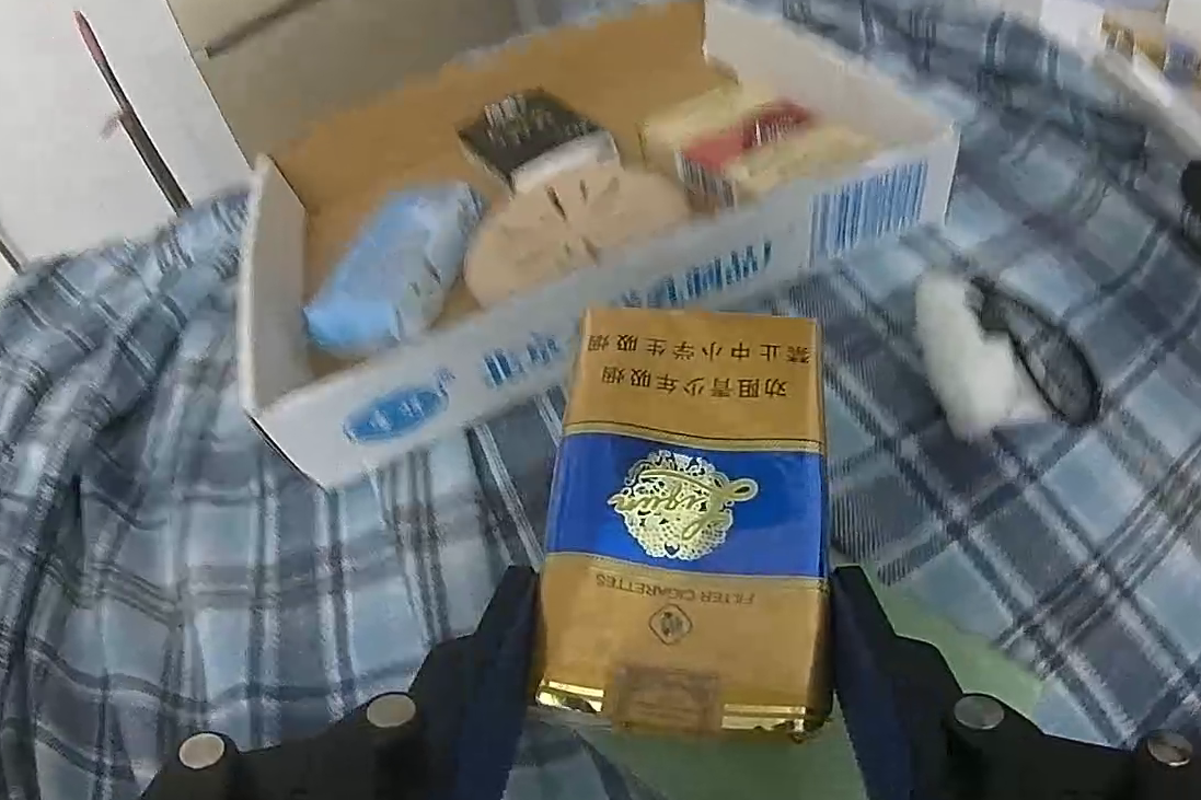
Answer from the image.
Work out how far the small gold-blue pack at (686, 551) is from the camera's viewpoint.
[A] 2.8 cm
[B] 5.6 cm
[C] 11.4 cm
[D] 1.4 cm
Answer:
C
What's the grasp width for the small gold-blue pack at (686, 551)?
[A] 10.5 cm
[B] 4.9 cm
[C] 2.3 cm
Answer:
B
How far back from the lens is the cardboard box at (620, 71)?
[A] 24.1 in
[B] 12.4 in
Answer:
B
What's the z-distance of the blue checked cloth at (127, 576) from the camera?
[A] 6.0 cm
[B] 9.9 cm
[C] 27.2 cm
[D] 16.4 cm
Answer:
D
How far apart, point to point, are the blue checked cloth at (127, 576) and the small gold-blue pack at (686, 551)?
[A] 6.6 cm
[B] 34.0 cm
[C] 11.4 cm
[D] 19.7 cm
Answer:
D
